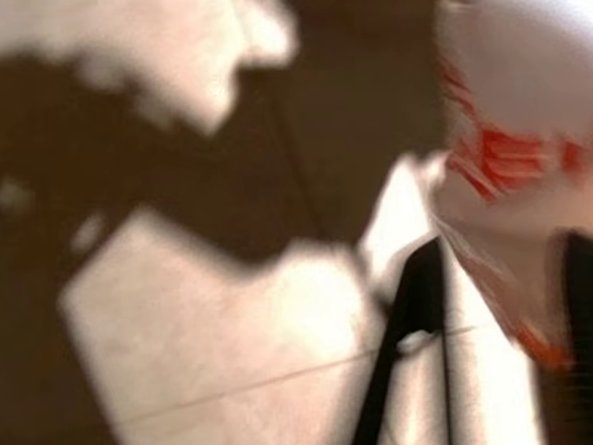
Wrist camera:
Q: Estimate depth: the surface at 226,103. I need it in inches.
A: About 21.4 in
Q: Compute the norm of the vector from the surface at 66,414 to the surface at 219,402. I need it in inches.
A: About 4.4 in
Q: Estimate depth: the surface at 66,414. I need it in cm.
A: About 62.2 cm
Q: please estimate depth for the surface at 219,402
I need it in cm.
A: About 59.9 cm
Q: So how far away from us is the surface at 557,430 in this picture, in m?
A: About 0.550 m
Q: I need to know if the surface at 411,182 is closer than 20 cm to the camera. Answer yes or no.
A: No
